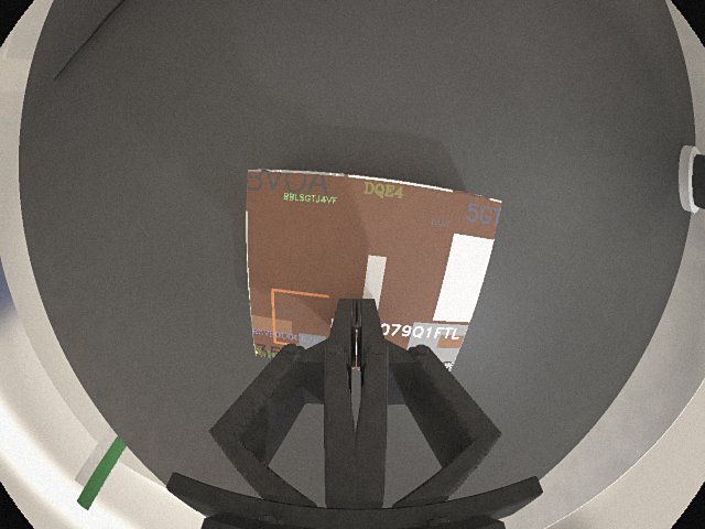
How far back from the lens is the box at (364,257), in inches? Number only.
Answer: 4.6
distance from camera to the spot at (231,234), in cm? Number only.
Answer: 15.9
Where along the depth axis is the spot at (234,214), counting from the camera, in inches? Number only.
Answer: 6.1
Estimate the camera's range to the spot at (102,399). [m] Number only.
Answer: 0.272
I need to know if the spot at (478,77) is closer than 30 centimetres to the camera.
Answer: yes
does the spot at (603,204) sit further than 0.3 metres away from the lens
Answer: no
